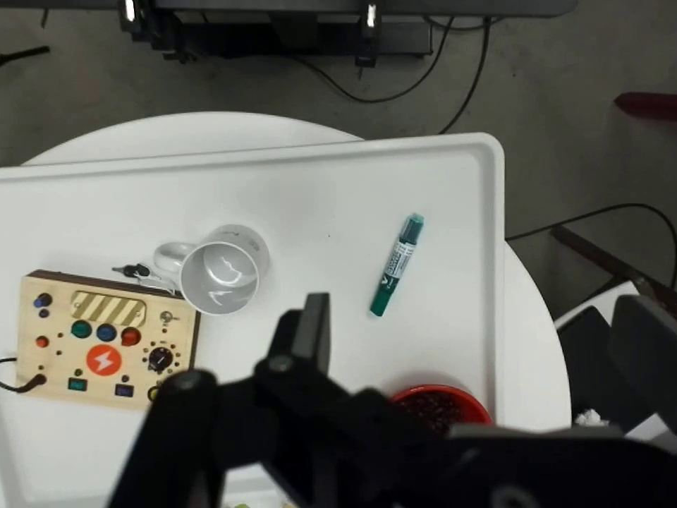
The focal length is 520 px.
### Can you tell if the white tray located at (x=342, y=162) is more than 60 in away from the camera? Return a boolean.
False

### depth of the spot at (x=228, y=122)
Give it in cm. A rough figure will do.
Around 61 cm.

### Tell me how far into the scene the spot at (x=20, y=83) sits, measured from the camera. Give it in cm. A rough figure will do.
Around 137 cm.

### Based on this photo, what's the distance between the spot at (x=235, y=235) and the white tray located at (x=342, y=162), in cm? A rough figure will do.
Around 15 cm.

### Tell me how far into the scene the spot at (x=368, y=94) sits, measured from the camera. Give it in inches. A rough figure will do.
Around 55 in.

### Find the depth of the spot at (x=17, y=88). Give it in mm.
Around 1376 mm.

